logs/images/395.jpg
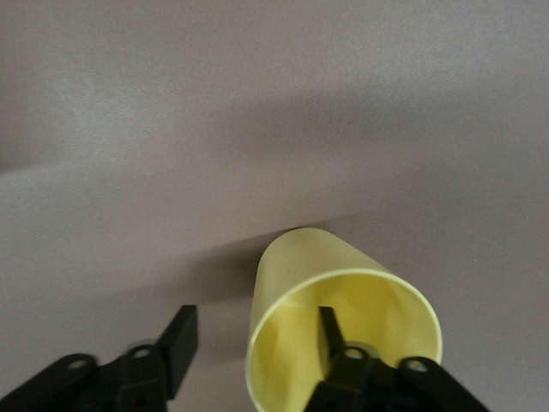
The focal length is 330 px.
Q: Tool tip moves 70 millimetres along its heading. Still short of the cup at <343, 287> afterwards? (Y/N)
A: N
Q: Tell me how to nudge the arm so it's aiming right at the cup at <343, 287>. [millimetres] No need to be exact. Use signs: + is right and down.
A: [+51, -12]
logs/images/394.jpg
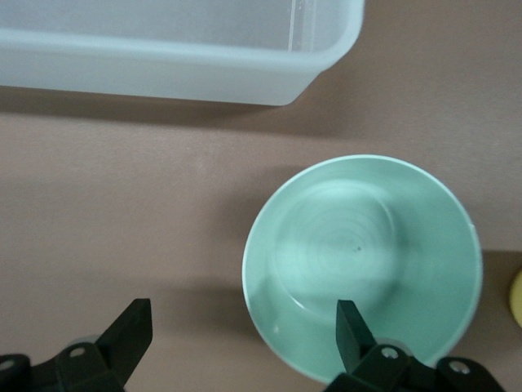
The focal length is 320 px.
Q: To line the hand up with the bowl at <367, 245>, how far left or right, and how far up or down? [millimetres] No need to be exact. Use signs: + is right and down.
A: [+76, -30]
